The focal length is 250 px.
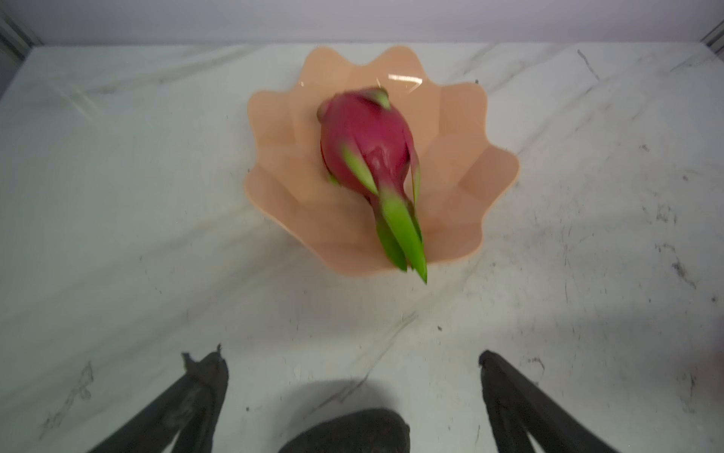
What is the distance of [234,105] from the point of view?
1.084ft

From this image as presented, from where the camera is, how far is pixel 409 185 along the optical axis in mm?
230

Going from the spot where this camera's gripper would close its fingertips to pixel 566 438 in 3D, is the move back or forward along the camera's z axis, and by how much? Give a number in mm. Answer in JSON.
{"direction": "back", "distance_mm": 34}

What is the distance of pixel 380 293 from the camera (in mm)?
243

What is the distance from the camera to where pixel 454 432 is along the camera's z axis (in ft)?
0.660

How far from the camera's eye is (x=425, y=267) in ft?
0.620

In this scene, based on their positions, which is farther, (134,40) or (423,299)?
(134,40)

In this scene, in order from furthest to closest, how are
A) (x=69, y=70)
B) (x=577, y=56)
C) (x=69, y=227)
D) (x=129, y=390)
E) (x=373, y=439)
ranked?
(x=577, y=56) > (x=69, y=70) > (x=69, y=227) > (x=129, y=390) > (x=373, y=439)

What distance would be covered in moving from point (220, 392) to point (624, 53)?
0.707m

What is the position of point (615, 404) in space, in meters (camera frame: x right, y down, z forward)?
(0.221, 0.144, 0.217)

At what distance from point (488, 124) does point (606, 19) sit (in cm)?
35.3

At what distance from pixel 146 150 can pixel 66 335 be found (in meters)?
0.184

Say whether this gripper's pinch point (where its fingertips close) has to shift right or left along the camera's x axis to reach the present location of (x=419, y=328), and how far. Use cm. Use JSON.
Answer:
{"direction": "right", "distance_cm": 5.8}

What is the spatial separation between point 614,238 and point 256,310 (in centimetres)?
38.9

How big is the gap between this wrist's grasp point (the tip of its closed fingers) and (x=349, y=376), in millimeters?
137

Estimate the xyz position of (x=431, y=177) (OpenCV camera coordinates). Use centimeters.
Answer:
(8.4, -4.7, 28.3)

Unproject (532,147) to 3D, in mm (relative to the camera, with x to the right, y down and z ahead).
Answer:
(232, -92, 335)

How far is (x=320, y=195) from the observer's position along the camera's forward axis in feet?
0.873

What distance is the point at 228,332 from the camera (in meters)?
0.220

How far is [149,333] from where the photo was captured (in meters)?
0.216

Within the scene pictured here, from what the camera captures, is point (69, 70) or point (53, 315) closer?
point (53, 315)

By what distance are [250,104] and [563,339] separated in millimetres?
357

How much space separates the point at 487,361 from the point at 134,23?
1.858 feet

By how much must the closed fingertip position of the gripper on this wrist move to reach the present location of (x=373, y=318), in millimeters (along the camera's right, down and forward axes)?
(17, 30, 139)

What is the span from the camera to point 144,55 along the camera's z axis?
1.179 feet

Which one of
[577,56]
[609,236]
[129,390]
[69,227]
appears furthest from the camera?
[577,56]

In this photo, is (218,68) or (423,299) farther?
(218,68)
